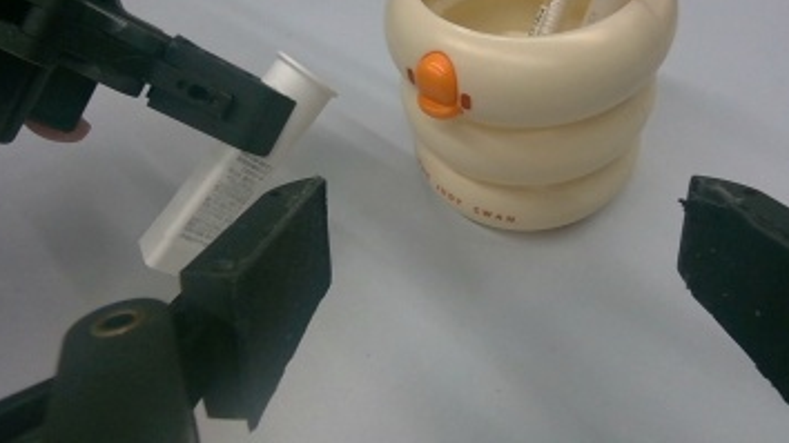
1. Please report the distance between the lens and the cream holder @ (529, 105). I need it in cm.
14.6 centimetres.
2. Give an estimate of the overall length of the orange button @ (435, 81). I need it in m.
0.020 metres.
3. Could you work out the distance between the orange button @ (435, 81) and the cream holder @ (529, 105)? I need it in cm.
2.9 centimetres.
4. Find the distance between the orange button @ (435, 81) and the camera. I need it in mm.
148 millimetres.
